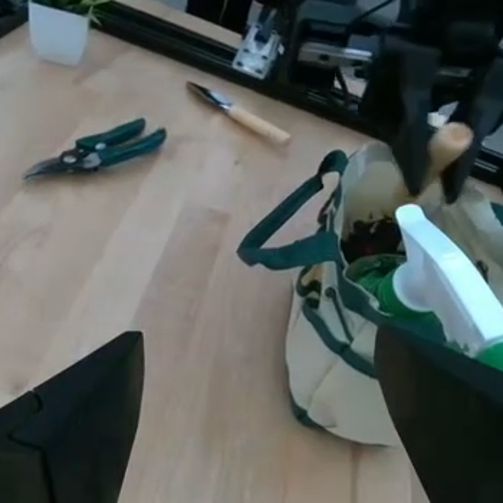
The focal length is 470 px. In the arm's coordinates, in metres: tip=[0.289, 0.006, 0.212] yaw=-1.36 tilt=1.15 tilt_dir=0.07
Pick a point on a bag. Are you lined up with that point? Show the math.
Bag: pixel (370, 173)
Spot straight below the gripper: below the image
Error right in the image: about 0.120 m
Error up in the image: about 0.204 m
Image right, in the arm's axes = (cos(yaw), sin(yaw)) = (cos(-1.36), sin(-1.36)) = (0.209, -0.978)
Image up, in the arm's axes = (-sin(yaw), cos(yaw)) = (0.978, 0.209)
Move = error right * image right + error up * image up = 0.120 * (0.209, -0.978) + 0.204 * (0.978, 0.209) = (0.225, -0.075) m
Target = tip + move = (0.289, 0.006) + (0.225, -0.075) = (0.514, -0.069) m
Distance to move = sqrt(0.225^2 + (-0.075)^2) = 0.237 m
Lined up (within 0.02 m)? 0.237 >= 0.02, so no
